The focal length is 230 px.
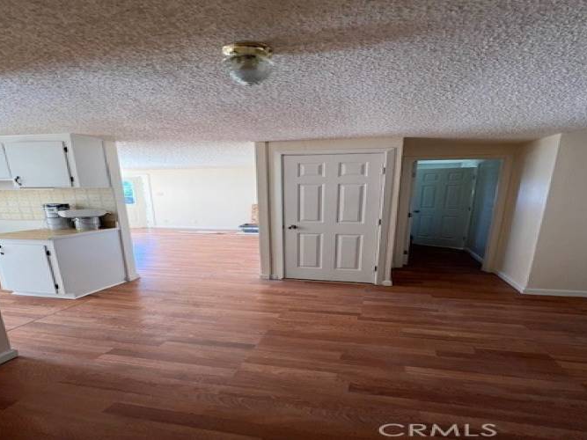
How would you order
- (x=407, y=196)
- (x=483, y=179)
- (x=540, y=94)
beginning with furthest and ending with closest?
(x=483, y=179)
(x=407, y=196)
(x=540, y=94)

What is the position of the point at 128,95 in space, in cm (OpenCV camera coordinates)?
(-110, -83, 149)

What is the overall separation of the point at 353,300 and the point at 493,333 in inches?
50.9

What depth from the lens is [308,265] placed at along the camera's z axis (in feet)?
11.1

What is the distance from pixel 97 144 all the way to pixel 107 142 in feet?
0.40

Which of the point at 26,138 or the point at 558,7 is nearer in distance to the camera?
the point at 558,7

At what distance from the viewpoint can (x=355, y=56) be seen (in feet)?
3.55

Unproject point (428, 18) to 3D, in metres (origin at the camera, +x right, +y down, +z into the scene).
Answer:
(0.48, -0.73, 0.84)

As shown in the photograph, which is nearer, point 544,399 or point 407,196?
point 544,399

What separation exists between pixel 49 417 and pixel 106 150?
2.86 meters

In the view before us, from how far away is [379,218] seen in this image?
3.09 m

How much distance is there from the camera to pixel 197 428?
51.4 inches

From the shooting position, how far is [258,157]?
314 centimetres

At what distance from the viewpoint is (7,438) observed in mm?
1223

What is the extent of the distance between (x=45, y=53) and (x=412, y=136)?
3.21 metres

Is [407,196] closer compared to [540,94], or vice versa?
[540,94]

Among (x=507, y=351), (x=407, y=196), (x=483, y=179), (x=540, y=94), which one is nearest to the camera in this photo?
(x=540, y=94)

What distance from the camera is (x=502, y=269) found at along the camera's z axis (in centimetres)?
360

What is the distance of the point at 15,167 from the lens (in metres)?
2.74

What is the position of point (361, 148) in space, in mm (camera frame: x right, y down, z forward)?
(844, -907, 2939)

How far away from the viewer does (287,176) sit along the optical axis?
3.16 m

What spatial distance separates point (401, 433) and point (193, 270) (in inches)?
135

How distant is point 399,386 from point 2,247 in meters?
4.44
